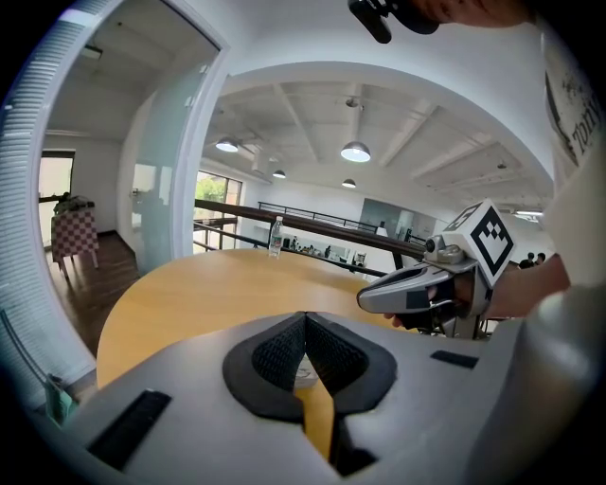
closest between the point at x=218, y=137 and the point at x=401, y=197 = the point at x=218, y=137
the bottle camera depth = 77 centimeters
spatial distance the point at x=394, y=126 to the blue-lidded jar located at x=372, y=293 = no blue-lidded jar visible
